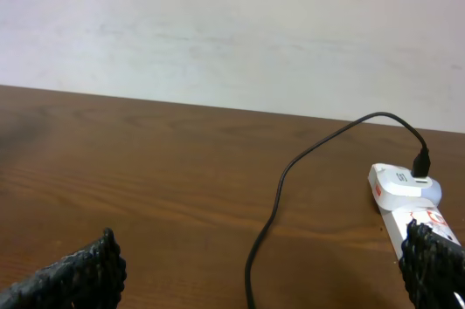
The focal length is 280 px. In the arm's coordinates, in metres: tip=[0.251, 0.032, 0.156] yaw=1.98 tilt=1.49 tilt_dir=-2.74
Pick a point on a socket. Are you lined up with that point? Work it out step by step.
Socket: pixel (407, 196)
Going straight down, the gripper lands: below the picture
Offset right in the picture: about 0.173 m
Offset up in the picture: about 0.189 m
Picture right, in the arm's axes = (cos(yaw), sin(yaw)) = (cos(1.98), sin(1.98)) = (-0.398, 0.917)
Picture up, in the arm's axes = (-sin(yaw), cos(yaw)) = (-0.917, -0.398)
Move = offset right * picture right + offset up * picture up = 0.173 * (-0.398, 0.917) + 0.189 * (-0.917, -0.398) = (-0.242, 0.083) m
Target = tip + move = (0.251, 0.032) + (-0.242, 0.083) = (0.009, 0.115) m
Length of the move = sqrt((-0.242)^2 + 0.083^2) = 0.256 m
Lined up (within 0.02 m)? 0.256 >= 0.02, so no
